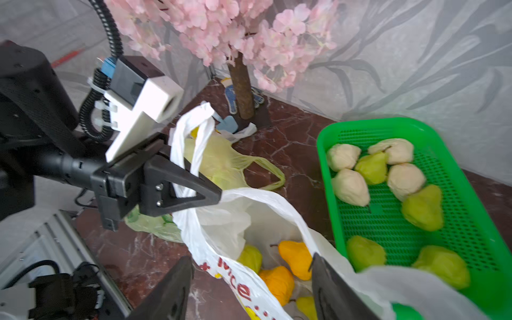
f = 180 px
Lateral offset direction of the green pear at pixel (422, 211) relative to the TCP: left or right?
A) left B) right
B) right
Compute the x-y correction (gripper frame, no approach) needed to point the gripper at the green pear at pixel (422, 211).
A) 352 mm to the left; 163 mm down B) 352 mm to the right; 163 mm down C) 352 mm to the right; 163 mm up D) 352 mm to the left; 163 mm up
B) 352 mm to the right; 163 mm down
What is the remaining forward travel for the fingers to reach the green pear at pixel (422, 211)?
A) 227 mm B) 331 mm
A) 227 mm
